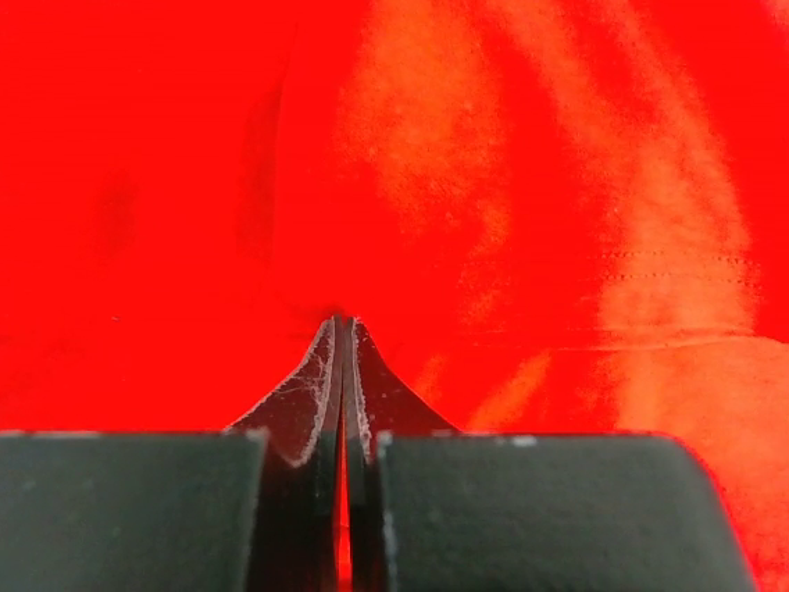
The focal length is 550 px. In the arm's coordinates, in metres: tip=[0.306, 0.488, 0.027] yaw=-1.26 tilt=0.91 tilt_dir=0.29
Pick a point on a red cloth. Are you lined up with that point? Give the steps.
Red cloth: pixel (506, 143)
Going straight down, the gripper lands at: (343, 333)
Gap right in the picture ≈ 0.047 m
Gap up in the picture ≈ 0.053 m
Picture right, in the arm's axes = (cos(yaw), sin(yaw)) = (cos(-1.26), sin(-1.26)) = (0.306, -0.952)
Picture up, in the arm's axes = (-sin(yaw), cos(yaw)) = (0.952, 0.306)
Move = gap right · picture right + gap up · picture up = 0.047 · (0.306, -0.952) + 0.053 · (0.952, 0.306) = (0.065, -0.029) m
Goal = tip + move = (0.306, 0.488) + (0.065, -0.029) = (0.371, 0.459) m
Length of the move = √(0.065² + (-0.029)²) = 0.071 m
Lined up (within 0.02 m)? 0.071 ≥ 0.02, so no
